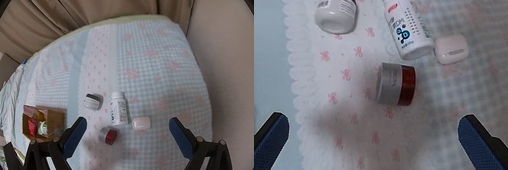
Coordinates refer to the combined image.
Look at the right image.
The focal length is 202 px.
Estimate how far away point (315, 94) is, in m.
0.257
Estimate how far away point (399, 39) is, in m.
0.274
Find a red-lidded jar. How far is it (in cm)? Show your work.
Pixel: (396, 84)
Edge pixels: (393, 105), (398, 63)
Span in the image = √((398 - 393)² + (105 - 63)²) = 42 px
Physical span ≈ 5.1 cm
Depth = focal length · physical span / span in the image = 202 · 5.1 / 42 = 24.5 cm
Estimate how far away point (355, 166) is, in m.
0.228
